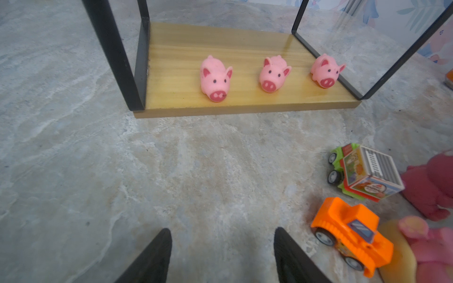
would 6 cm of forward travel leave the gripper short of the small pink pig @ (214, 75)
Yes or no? Yes
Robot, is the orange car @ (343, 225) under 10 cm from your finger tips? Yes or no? Yes
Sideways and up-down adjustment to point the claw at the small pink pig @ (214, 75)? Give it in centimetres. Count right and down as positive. -0.6, -7.4
